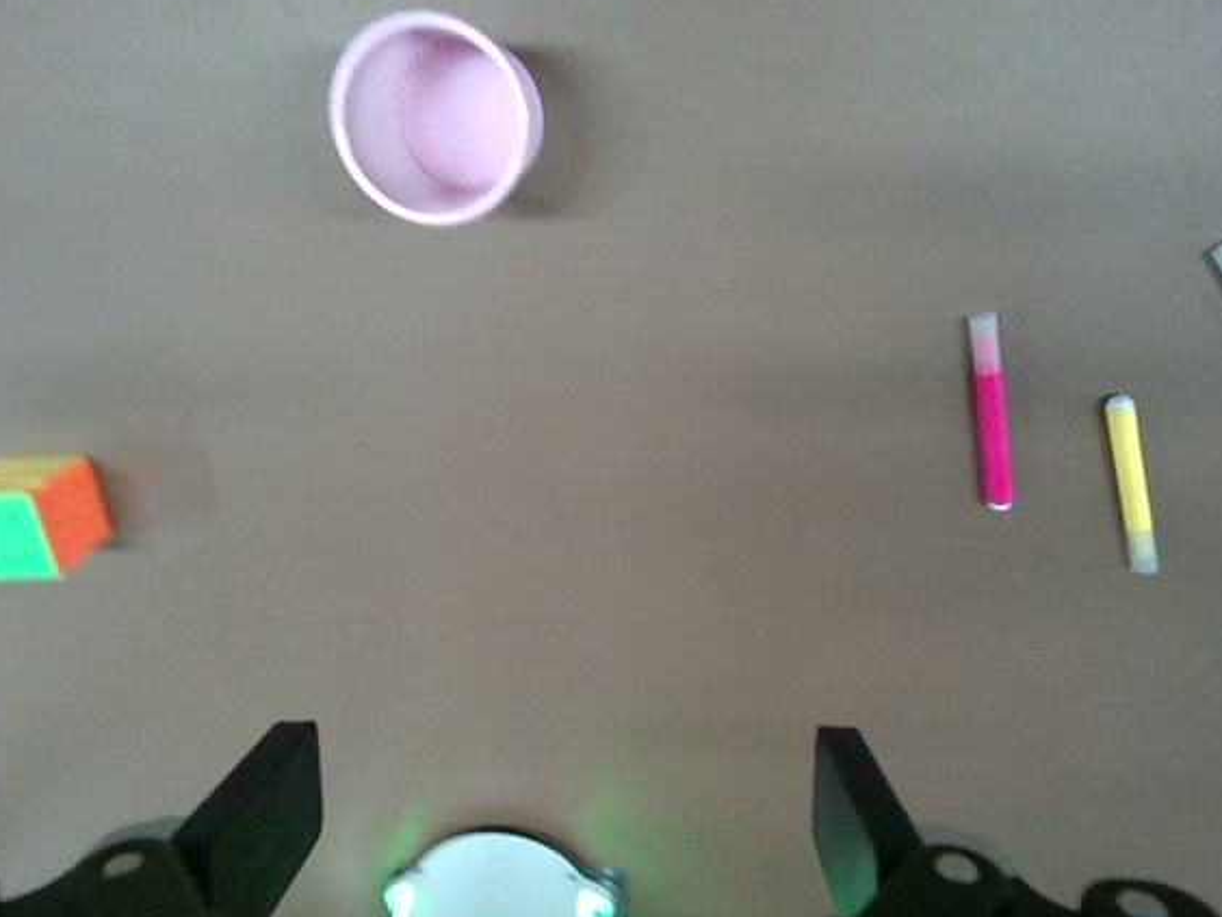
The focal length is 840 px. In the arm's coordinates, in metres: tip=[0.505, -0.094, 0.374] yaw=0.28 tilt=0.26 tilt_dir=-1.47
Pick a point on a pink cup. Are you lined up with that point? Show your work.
Pink cup: pixel (436, 120)
Where the gripper would land: (629, 356)
Gap right in the picture ≈ -0.103 m
Gap up in the picture ≈ 0.138 m
Picture right, in the arm's axes = (cos(yaw), sin(yaw)) = (cos(0.28), sin(0.28)) = (0.961, 0.276)
Picture up, in the arm's axes = (-sin(yaw), cos(yaw)) = (-0.276, 0.961)
Move = gap right × picture right + gap up × picture up = -0.103 × (0.961, 0.276) + 0.138 × (-0.276, 0.961) = (-0.137, 0.104) m
Target = tip + move = (0.505, -0.094) + (-0.137, 0.104) = (0.368, 0.010) m
Distance to move = √((-0.137)² + 0.104²) = 0.172 m
Lined up (within 0.02 m)? 0.172 ≥ 0.02, so no
